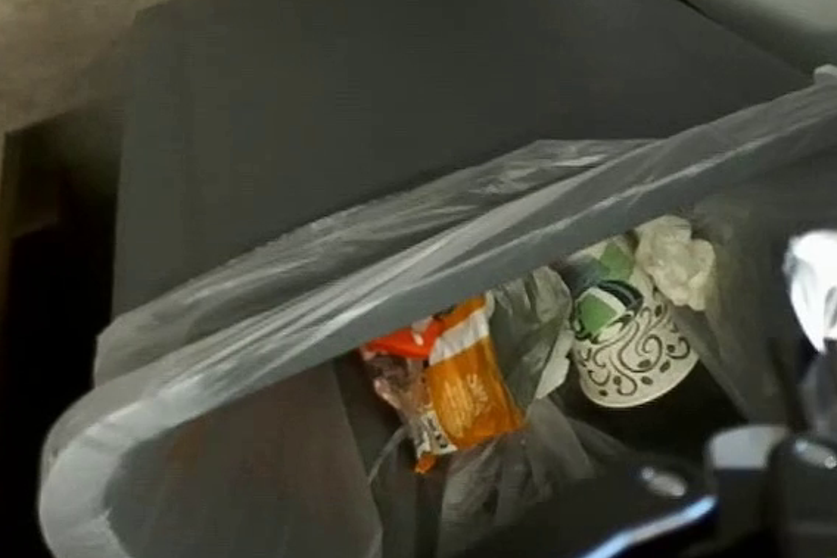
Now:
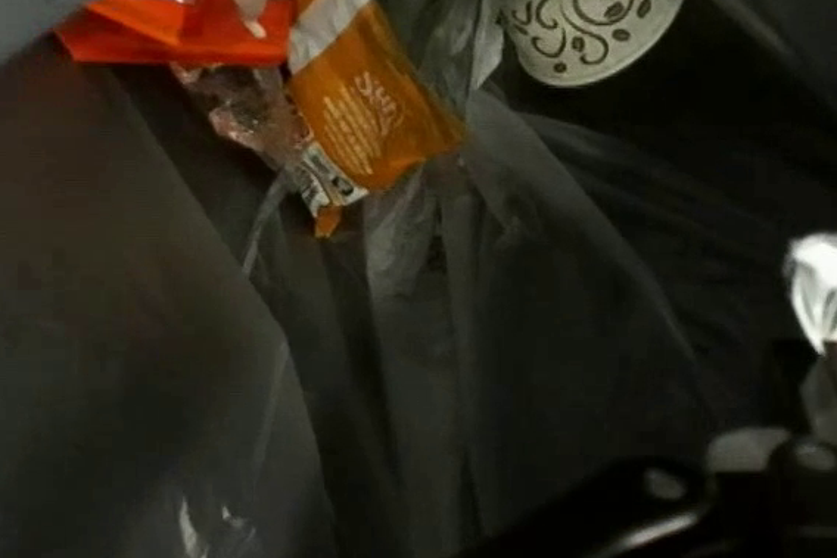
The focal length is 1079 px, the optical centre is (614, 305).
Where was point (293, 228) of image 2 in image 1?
[403, 463]
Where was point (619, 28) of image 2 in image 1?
[646, 376]
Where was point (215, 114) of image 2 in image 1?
[378, 380]
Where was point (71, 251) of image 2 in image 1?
[284, 444]
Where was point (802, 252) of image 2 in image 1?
moved
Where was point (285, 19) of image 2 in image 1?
[434, 333]
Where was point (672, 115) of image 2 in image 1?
[673, 440]
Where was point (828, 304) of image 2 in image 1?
moved
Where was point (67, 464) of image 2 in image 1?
out of view
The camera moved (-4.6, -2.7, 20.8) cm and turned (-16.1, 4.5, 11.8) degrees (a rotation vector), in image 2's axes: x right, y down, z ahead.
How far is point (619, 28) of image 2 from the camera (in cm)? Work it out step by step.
Same point in image 1: (646, 376)
Lens distortion: small
With the camera's turn undone = (646, 376) rotated by (16.1, -4.5, -11.8) degrees = (543, 72)
Parallax in x = 543 - 619 = -76 px
Pixels from centre = 543 - 614 = -71 px
Depth = (focal length * move right - pixels from centre * move ahead) / parallax = (1079 * (-4.6) - (-71) * 20.8) / (-76) = (-4963.4 - (-1476.8)) / (-76) = -3486.6 / (-76) = 45.9 cm
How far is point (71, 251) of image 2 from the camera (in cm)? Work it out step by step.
Same point in image 1: (284, 444)
Lens distortion: small
With the camera's turn undone = (284, 444) rotated by (16.1, -4.5, -11.8) degrees = (196, 216)
Parallax in x = 196 - 71 = 125 px
Pixels from centre = 196 - 614 = -418 px
Depth = (focal length * move right - pixels from centre * move ahead) / parallax = (1079 * (-4.6) - (-418) * 20.8) / 125 = (-4963.4 - (-8694.4)) / 125 = 3731 / 125 = 29.8 cm
